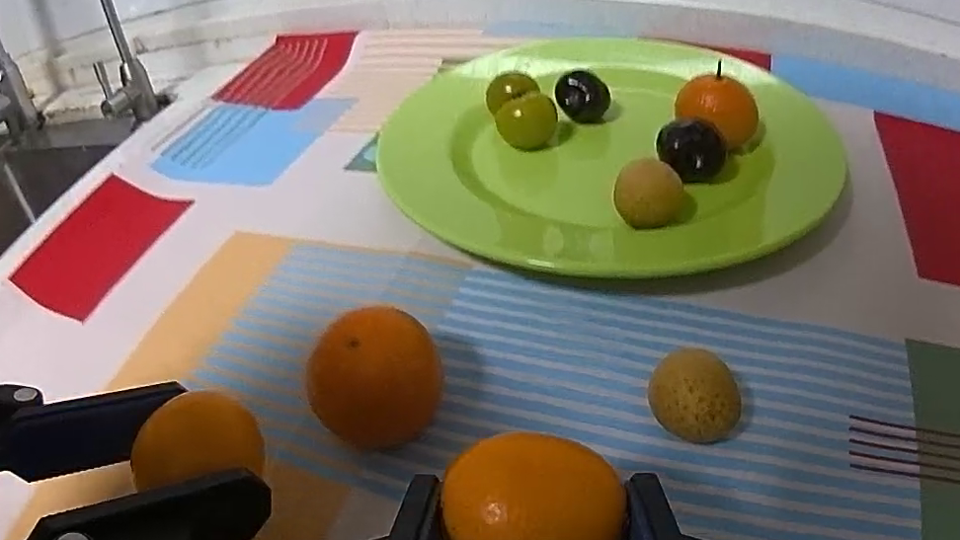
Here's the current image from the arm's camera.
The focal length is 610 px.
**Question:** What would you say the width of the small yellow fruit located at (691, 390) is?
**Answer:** 2.6 centimetres

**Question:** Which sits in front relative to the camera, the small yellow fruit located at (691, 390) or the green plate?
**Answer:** The small yellow fruit

